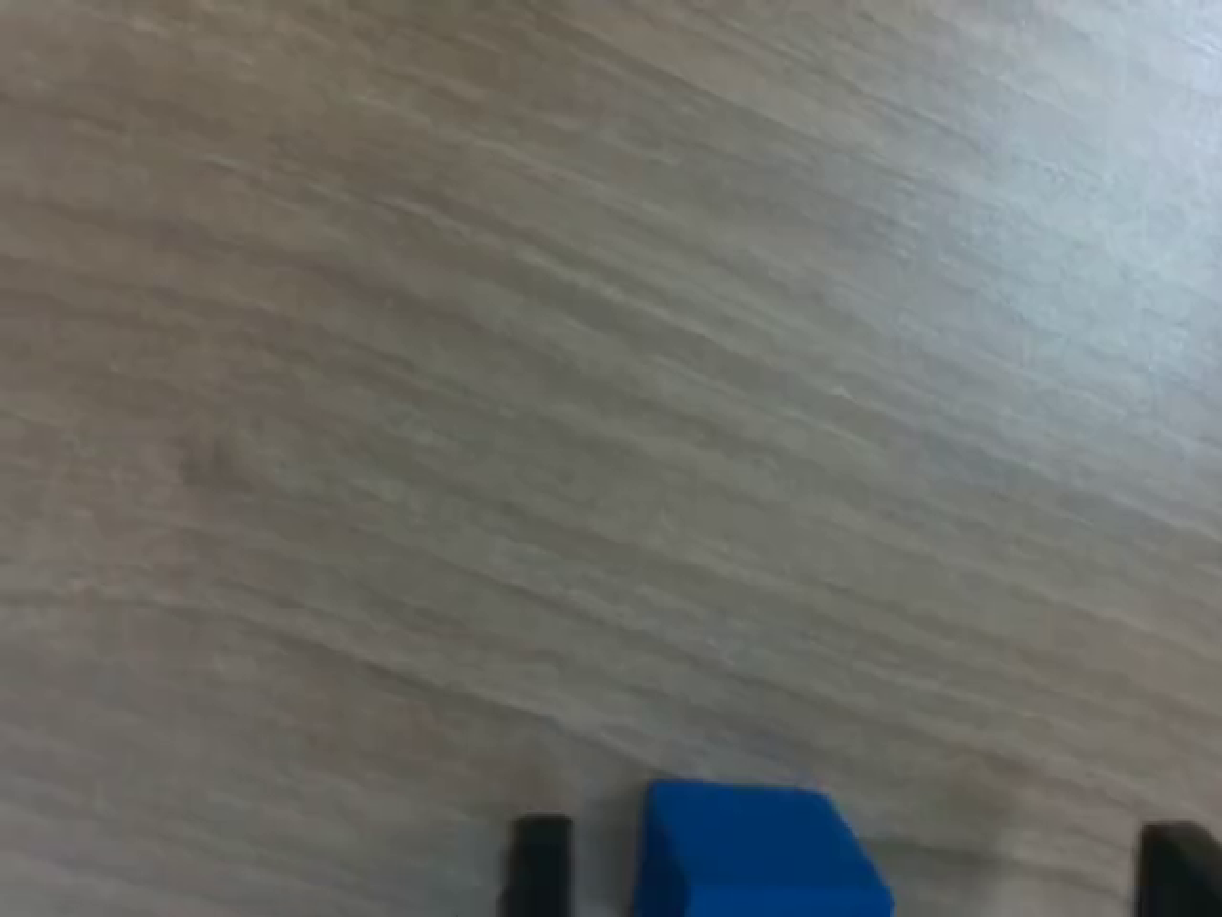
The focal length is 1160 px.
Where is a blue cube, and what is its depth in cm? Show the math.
Position in the image: (728, 851)
Edge pixels: (642, 849), (862, 849)
Size in the image = 862 - 642 = 220 px
Real size: about 2.8 cm
Distance = focal length * real size / size in the image = 1160 * 2.8 / 220 = 14.8 cm
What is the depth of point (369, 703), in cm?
15.1
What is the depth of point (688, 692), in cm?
15.8
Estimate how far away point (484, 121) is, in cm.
13.9
